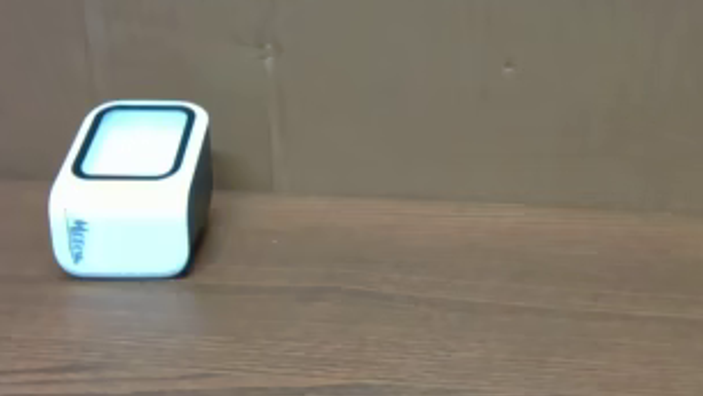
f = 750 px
The camera is separated from the spot at (x=543, y=149) by 603 mm.
The vector from the spot at (x=12, y=76) to the spot at (x=699, y=321) has a length of 576 mm.
The distance from the camera to the spot at (x=699, y=321) is 449 mm.
